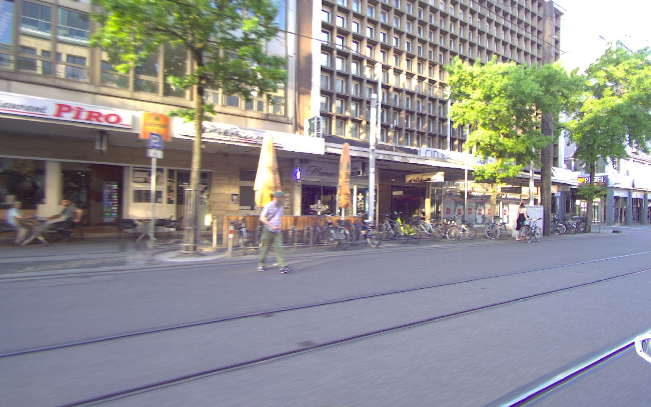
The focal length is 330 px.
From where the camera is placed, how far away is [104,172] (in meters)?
16.3

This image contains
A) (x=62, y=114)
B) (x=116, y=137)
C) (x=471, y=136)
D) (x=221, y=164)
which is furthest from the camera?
(x=471, y=136)

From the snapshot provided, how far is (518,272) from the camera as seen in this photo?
8004mm

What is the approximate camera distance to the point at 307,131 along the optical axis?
14.5 meters

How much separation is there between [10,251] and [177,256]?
4.00 metres

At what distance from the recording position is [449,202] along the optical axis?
71.8 ft

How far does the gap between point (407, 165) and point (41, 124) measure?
15.3 m

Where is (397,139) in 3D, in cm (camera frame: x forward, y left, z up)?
(1905, -398, 364)

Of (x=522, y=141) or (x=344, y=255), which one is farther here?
(x=522, y=141)

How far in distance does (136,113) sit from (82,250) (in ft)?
12.8

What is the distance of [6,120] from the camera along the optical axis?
929 centimetres

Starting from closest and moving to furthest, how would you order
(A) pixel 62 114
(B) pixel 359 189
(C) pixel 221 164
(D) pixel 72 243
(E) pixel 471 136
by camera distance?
(A) pixel 62 114 → (D) pixel 72 243 → (C) pixel 221 164 → (E) pixel 471 136 → (B) pixel 359 189

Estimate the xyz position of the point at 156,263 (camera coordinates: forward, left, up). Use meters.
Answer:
(7.68, 3.96, -1.26)

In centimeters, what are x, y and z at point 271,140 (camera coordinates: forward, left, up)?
(1172, 199, 219)

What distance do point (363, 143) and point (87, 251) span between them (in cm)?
1240

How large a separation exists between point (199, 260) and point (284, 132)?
224 inches

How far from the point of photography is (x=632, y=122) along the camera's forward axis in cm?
2029

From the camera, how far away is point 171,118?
10.1 m

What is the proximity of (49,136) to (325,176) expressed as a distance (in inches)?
412

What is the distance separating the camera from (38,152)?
1056cm

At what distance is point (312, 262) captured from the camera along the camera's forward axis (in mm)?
8308

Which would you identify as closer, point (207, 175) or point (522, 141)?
point (207, 175)

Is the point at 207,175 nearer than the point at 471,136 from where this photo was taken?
Yes
